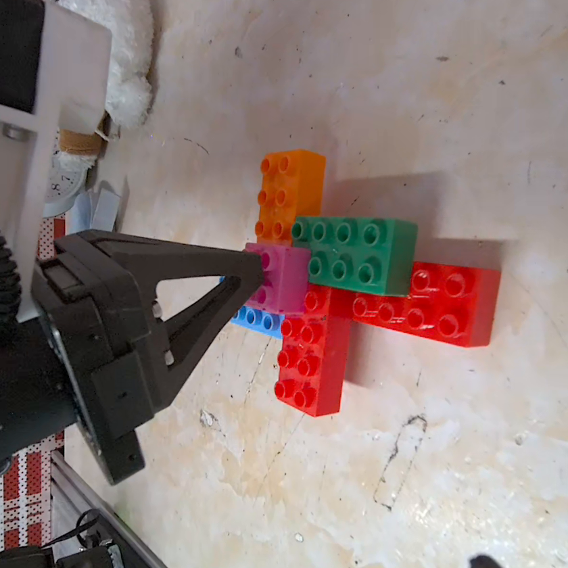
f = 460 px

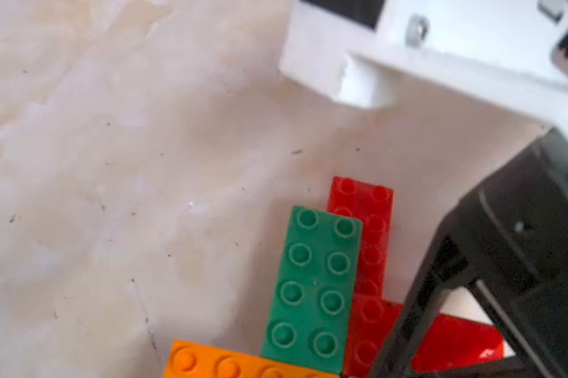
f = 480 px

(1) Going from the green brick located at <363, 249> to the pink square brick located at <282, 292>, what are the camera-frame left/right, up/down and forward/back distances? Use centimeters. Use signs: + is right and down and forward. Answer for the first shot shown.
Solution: (-3.6, 1.6, 1.9)
